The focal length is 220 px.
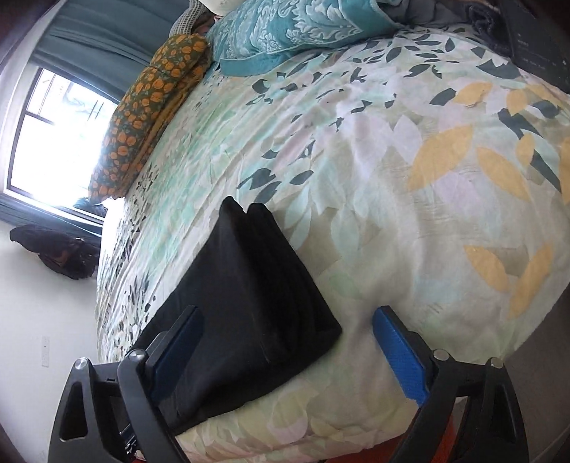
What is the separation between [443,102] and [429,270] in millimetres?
117

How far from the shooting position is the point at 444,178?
0.324ft

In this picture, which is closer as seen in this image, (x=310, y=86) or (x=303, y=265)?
(x=303, y=265)

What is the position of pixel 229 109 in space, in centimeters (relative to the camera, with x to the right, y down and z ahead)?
(-10.8, -24.1, 38.3)

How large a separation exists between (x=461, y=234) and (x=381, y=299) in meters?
0.054

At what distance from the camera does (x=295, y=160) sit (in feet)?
0.633

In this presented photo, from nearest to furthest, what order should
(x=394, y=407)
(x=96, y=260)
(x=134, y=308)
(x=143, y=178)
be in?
(x=394, y=407), (x=134, y=308), (x=143, y=178), (x=96, y=260)

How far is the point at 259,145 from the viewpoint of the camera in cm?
24.4

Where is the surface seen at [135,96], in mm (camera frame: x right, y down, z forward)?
(-652, -603, 684)

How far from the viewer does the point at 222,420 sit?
0.147 meters

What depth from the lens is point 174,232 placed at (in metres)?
0.347

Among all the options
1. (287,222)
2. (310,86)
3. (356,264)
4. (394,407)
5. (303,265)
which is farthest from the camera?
(310,86)

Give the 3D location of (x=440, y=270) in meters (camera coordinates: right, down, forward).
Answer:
(0.075, 0.018, 0.088)

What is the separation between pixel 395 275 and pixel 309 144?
135 mm

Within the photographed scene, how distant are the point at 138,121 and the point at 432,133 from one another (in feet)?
3.494

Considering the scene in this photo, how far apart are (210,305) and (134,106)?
100.1cm

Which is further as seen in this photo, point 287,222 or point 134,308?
point 134,308

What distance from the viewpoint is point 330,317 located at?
11.6 cm

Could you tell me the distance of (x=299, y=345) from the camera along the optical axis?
0.115m

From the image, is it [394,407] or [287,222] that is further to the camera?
[287,222]

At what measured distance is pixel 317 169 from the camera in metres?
0.170

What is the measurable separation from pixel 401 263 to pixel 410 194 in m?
0.040

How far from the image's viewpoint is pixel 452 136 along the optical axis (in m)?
0.099
